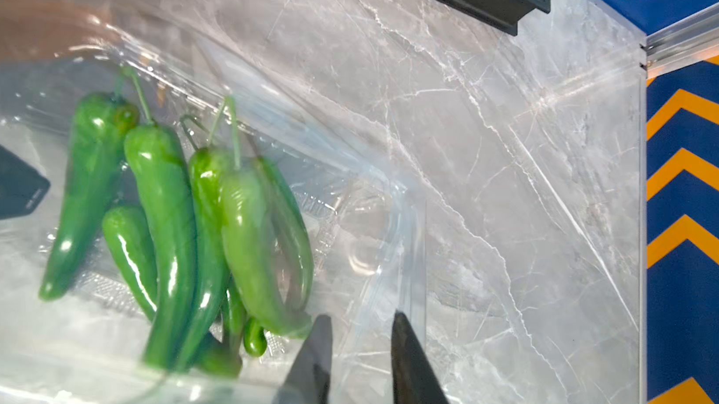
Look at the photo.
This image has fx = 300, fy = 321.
What is the full left/right, up/down, forward/back move of the jaws toward the pepper at [104, 115]? Use a full sentence. -> It's 114 mm to the left, 47 mm up and 62 mm forward.
teleop check: sideways distance from claw to the container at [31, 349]? Tell me briefly. -> 162 mm to the left.
how much up/down does the arm need to go, in the gripper's own frame, to face the container straight on
Tell me briefly. -> Target offset 54 mm down.
